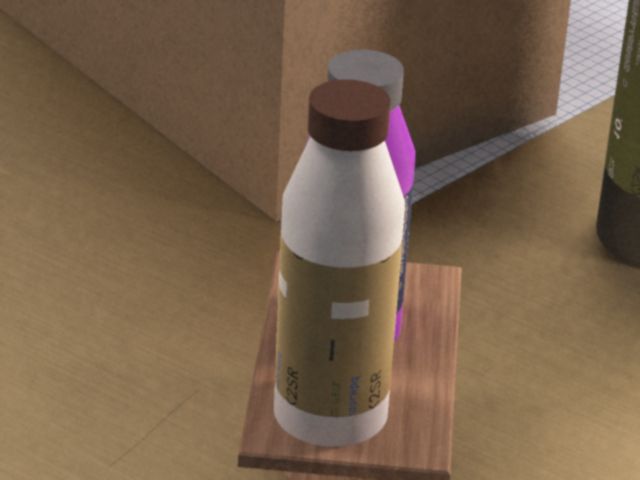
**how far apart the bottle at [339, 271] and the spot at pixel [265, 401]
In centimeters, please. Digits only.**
9.3

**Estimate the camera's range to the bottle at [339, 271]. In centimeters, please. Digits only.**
75.2

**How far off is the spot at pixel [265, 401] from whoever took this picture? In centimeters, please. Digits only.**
82.1

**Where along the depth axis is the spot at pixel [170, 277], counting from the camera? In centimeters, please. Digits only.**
100.5

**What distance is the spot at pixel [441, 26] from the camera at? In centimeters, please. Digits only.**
105.8

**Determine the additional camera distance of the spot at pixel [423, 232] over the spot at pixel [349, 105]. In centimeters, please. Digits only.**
31.5

